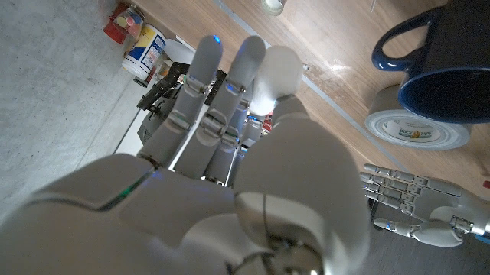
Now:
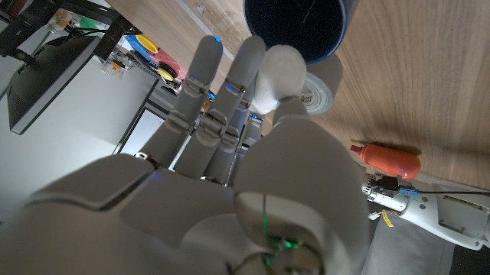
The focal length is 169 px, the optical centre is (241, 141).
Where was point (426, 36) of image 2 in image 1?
out of view
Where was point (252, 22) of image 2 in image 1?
[404, 94]
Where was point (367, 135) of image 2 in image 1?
out of view
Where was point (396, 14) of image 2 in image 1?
out of view
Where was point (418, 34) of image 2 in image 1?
out of view
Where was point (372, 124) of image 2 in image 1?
out of view
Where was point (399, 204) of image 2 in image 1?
out of view
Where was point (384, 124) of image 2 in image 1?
out of view
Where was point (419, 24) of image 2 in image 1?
out of view
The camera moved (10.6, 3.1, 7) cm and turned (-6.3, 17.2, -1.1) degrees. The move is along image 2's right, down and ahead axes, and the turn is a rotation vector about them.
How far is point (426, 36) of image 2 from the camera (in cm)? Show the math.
In image 1: out of view, so can't triangulate
Depth by eye ~ 18.9 cm
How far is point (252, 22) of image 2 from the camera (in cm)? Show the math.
In image 1: (404, 94)
Lens distortion: small, but non-square pixels can throw off triangulation
Depth by eye ~ 15.0 cm
